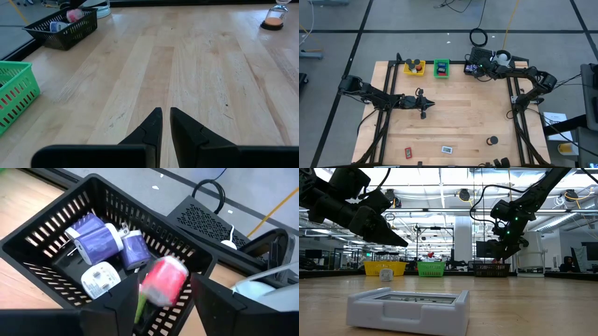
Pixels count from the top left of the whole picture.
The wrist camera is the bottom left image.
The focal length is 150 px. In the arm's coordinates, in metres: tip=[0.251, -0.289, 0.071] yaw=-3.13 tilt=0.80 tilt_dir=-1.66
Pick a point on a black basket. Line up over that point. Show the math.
Black basket: pixel (56, 211)
Where the gripper would land: (160, 286)
Error right in the picture ≈ -0.098 m
Error up in the picture ≈ 0.065 m
Picture right, in the arm's axes = (cos(yaw), sin(yaw)) = (cos(-3.13), sin(-3.13)) = (-1.000, -0.012)
Picture up, in the arm's axes = (-sin(yaw), cos(yaw)) = (0.012, -1.000)
Move = error right × picture right + error up × picture up = -0.098 × (-1.000, -0.012) + 0.065 × (0.012, -1.000) = (0.099, -0.064) m
Target = tip + move = (0.251, -0.289) + (0.099, -0.064) = (0.350, -0.353) m
Distance to move = √(0.099² + (-0.064)²) = 0.118 m
Already lined up (within 0.02 m)? 0.118 ≥ 0.02, so no
